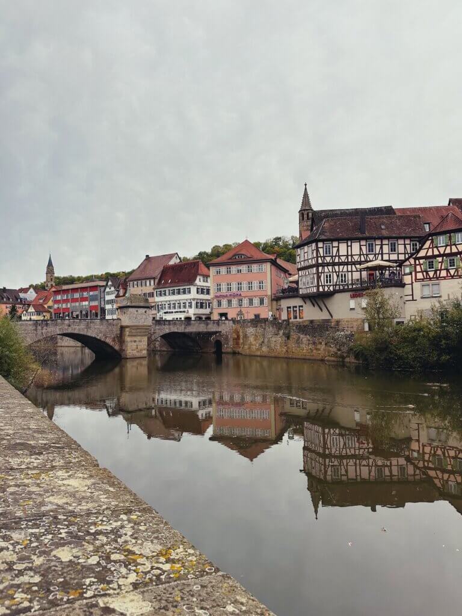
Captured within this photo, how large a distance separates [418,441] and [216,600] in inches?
486

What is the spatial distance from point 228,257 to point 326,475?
48791 mm

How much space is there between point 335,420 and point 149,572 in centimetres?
1437

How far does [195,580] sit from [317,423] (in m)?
13.9

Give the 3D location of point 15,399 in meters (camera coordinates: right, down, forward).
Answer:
(-4.30, 1.82, 9.39)

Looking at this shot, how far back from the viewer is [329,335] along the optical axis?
38.9 m

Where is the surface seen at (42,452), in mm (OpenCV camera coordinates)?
(-2004, 1531, 4984)

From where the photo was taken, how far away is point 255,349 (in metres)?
47.6

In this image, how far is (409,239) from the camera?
41.5 metres

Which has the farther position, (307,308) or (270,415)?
(307,308)

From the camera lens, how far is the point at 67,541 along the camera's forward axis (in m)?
2.75

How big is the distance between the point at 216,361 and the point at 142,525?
130 ft

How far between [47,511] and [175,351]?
57547 mm

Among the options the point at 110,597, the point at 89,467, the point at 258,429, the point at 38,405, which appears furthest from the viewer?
the point at 38,405

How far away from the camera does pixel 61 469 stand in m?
4.35

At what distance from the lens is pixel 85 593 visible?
218 cm

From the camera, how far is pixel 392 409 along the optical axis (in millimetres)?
17359

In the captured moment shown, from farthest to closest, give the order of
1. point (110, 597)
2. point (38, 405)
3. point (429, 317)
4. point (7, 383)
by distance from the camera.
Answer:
point (429, 317)
point (38, 405)
point (7, 383)
point (110, 597)

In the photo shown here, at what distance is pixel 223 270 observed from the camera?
190ft

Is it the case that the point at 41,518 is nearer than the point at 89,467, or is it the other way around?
the point at 41,518

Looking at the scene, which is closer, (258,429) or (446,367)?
(258,429)

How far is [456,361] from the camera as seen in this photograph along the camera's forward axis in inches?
1086

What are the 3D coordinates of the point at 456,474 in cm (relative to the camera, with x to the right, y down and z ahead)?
(493, 364, 1024)
